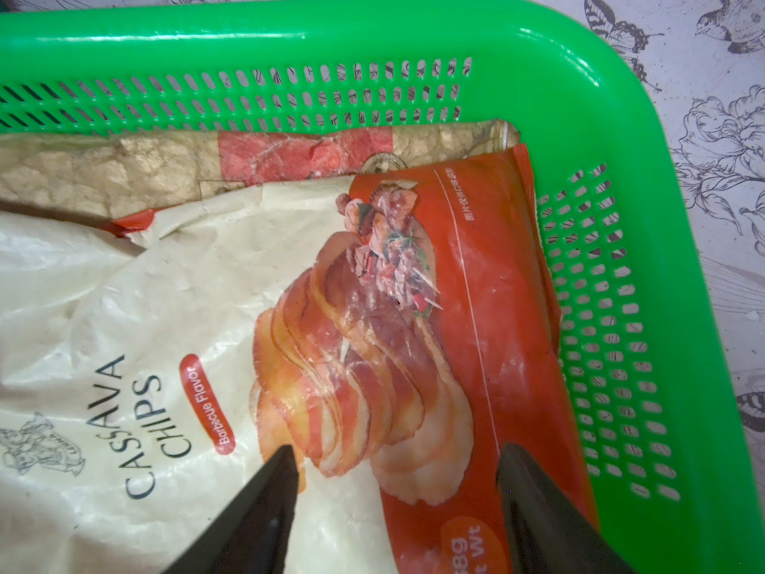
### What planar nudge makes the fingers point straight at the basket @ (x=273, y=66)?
left 5.6 centimeters and up 10.3 centimeters

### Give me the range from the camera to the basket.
13.8 centimeters

